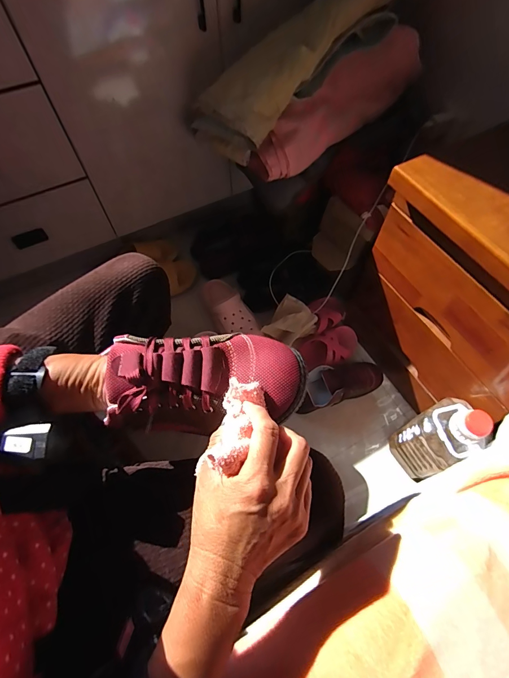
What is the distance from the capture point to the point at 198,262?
1.051 meters

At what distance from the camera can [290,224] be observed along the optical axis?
98.4 cm

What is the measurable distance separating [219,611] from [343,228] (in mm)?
789

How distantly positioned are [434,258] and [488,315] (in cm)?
13.3

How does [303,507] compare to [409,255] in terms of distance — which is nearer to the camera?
[303,507]

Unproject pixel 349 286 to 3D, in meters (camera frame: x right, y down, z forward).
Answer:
(0.269, -0.149, 0.968)

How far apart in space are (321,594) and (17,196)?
3.177 ft

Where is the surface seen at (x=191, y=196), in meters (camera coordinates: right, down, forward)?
(-0.197, -0.444, 1.054)

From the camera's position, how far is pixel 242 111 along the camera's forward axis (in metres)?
0.681

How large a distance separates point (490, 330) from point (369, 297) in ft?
1.341

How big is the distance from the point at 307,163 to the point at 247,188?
35.0 cm

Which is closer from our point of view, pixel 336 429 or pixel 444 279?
pixel 444 279

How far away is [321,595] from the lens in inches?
11.86

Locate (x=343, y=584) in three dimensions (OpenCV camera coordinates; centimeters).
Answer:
(8.0, 21.9, 30.3)

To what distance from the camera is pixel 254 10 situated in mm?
718

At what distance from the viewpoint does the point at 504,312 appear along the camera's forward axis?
524 mm

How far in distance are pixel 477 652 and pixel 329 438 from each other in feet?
1.923

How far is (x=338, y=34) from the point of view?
25.84 inches

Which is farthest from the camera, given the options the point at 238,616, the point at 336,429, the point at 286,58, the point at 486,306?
the point at 336,429

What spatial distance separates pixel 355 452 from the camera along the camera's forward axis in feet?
2.699

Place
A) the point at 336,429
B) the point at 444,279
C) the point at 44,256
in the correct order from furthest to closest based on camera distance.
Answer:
the point at 44,256, the point at 336,429, the point at 444,279

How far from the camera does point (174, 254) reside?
1.054m

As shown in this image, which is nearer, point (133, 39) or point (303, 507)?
point (303, 507)
